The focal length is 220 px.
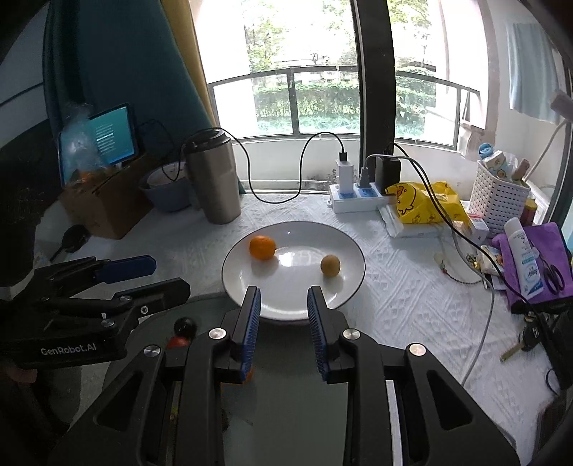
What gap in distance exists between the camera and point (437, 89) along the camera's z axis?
1243 millimetres

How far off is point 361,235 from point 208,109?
37.8 cm

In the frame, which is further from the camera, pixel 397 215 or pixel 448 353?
pixel 397 215

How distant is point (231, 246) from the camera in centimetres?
35.4

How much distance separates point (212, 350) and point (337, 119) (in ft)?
6.421

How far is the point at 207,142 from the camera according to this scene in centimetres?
32.4

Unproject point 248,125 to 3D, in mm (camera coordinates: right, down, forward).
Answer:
(-325, -1002, 1851)

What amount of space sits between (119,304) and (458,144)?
228.4 cm

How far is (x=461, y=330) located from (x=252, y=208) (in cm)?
41.4

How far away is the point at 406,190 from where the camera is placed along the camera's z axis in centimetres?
31.4

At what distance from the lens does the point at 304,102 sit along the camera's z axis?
1.622 metres

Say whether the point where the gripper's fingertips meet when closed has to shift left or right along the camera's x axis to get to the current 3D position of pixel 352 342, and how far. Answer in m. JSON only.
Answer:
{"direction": "right", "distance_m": 0.025}

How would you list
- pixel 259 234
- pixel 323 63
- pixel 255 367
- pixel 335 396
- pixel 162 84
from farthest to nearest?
pixel 323 63 → pixel 162 84 → pixel 259 234 → pixel 255 367 → pixel 335 396

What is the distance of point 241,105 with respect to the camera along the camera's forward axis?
1.732m

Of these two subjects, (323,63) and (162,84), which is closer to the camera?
(162,84)

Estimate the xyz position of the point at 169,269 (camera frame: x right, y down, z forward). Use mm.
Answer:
(-184, 56, 322)

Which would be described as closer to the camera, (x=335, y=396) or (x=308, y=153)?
(x=335, y=396)

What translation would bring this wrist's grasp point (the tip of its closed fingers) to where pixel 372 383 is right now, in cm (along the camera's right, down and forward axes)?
(2.6, 0.9, -7.8)

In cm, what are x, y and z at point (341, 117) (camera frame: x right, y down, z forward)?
(49.4, -99.3, 164.9)

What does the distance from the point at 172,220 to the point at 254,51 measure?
1778 mm

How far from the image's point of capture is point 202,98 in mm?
353

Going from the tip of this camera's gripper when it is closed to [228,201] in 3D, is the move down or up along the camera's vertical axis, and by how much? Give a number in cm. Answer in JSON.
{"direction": "up", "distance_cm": 9.7}

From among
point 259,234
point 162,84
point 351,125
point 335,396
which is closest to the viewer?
point 335,396

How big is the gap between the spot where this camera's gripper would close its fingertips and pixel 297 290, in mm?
137

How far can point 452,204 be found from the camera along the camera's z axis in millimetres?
277

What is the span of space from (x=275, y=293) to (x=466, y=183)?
219.0 cm

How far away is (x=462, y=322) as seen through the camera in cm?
18.2
